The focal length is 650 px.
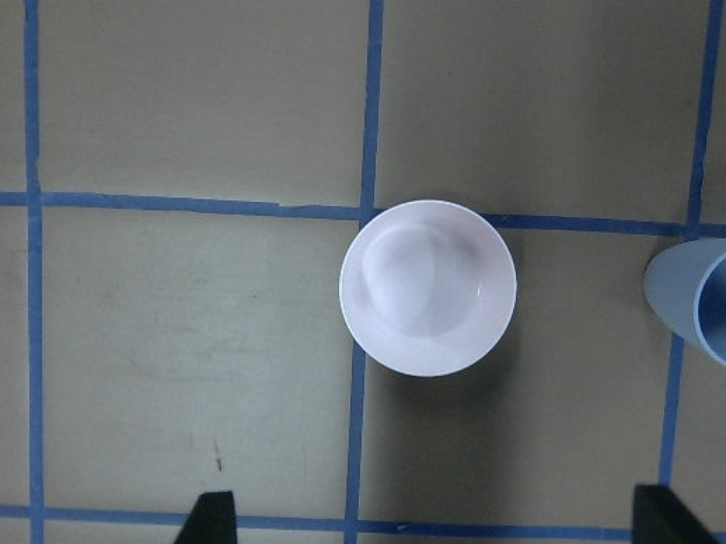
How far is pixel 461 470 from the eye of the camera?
0.496 metres

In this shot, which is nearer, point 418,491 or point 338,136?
point 338,136

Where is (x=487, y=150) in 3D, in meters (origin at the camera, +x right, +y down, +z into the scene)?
(0.089, -0.087, 0.466)

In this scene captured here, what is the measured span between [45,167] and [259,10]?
0.622 feet

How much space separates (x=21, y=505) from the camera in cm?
50.2

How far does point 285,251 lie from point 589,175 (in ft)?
0.748

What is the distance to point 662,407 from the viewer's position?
0.489 metres

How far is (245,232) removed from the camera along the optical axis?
18.70 inches

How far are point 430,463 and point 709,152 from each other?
12.15 inches

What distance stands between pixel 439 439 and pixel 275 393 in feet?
0.423

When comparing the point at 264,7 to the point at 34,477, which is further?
the point at 34,477

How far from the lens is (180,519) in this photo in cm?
50.2

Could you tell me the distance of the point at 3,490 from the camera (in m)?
0.500

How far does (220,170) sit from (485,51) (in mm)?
207

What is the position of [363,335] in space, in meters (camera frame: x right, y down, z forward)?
(0.001, 0.044, 0.451)

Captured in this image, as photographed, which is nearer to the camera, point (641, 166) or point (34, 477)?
point (641, 166)

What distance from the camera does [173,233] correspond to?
1.559 feet

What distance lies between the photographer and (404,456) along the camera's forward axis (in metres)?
0.495

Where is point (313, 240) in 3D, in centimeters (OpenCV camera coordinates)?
(-3.6, -2.3, 47.5)

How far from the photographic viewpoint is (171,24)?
0.457 meters

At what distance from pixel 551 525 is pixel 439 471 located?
0.098 metres
